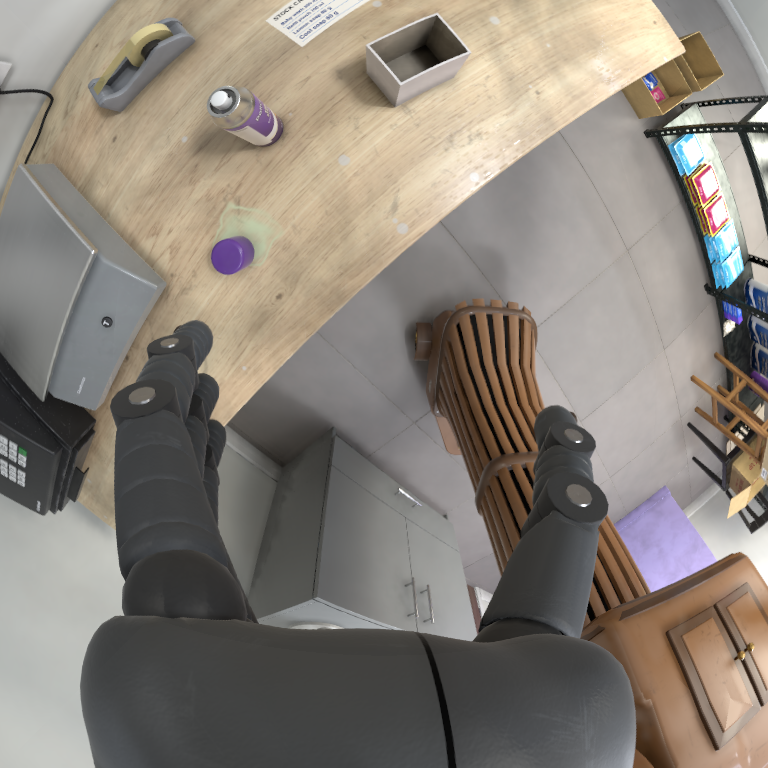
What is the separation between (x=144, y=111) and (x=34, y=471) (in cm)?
67.8

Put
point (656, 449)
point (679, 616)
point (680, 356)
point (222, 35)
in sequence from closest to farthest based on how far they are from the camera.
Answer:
point (679, 616) < point (222, 35) < point (680, 356) < point (656, 449)

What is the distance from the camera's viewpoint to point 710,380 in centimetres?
154.4

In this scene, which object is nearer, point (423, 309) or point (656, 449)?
point (423, 309)

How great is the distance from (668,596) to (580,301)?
1.329 meters

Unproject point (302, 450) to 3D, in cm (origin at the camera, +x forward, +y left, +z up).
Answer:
(162.8, 39.6, -32.3)

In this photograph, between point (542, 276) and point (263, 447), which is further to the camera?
point (263, 447)

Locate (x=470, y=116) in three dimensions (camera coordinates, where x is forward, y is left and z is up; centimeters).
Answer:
(33.4, -10.9, 33.6)

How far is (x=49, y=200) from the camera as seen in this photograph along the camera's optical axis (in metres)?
0.249

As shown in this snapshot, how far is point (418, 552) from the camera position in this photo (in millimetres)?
1358

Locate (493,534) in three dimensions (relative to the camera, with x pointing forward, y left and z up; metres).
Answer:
(0.686, -0.241, -0.331)

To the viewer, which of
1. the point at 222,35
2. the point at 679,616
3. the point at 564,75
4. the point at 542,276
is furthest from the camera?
the point at 542,276

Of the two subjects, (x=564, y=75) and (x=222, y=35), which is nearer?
(x=222, y=35)

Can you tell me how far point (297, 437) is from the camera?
158.9 cm

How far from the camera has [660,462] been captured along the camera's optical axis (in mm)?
1849

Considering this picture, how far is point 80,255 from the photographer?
291 mm

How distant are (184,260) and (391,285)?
936 millimetres

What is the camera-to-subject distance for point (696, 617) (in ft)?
0.685

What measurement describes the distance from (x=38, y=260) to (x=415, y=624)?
1.382 m

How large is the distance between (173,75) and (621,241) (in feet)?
5.298

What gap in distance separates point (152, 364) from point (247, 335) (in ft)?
1.349

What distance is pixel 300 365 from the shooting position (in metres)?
1.413

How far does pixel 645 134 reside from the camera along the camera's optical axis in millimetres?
916
